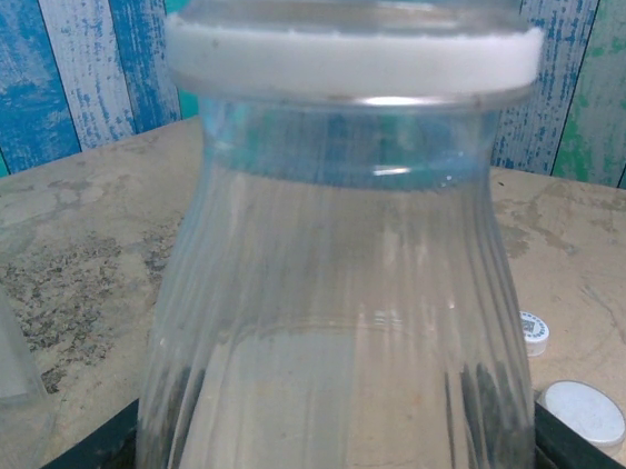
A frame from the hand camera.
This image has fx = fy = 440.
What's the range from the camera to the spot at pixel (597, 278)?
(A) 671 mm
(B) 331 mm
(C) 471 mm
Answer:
B
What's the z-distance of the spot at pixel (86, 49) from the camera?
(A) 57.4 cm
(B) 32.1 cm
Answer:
A
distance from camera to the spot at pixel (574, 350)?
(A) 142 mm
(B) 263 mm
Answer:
B
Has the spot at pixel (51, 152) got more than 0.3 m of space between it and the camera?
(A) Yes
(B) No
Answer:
A
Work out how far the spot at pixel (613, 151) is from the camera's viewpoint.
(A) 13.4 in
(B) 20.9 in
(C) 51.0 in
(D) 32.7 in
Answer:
B
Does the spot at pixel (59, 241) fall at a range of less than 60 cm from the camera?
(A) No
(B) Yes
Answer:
B
